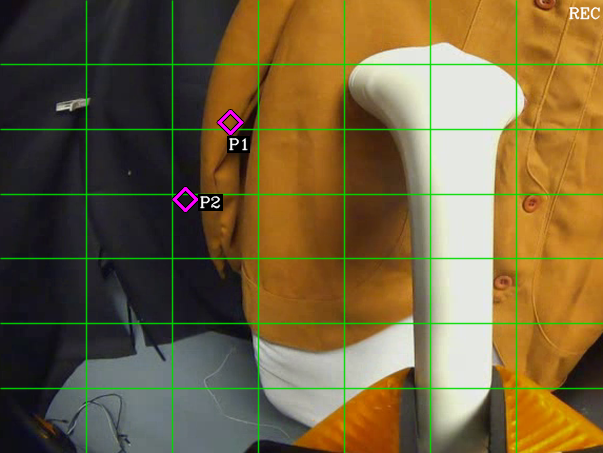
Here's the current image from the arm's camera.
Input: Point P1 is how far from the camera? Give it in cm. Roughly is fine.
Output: About 26 centimetres
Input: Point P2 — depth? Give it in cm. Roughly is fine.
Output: About 81 centimetres
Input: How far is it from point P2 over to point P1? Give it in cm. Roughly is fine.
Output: About 59 centimetres
